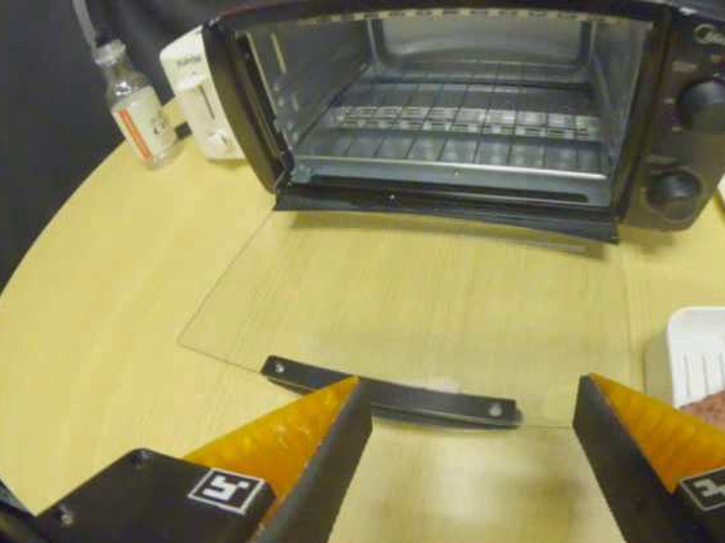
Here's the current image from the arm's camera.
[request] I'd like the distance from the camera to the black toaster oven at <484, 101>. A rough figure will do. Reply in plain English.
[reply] Its depth is about 14 in.
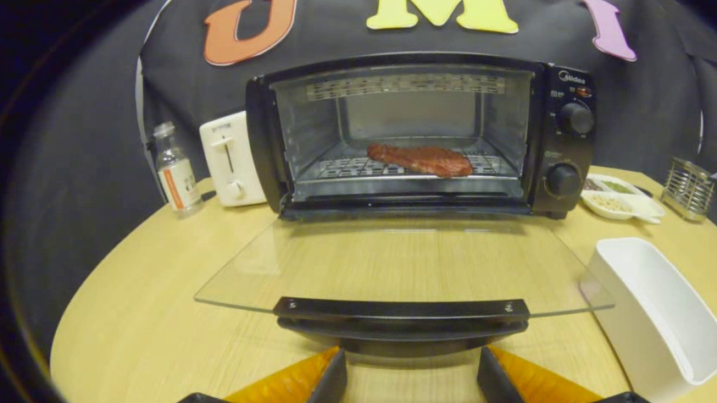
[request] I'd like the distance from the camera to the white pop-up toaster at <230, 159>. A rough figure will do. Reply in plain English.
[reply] Its depth is about 15 in.
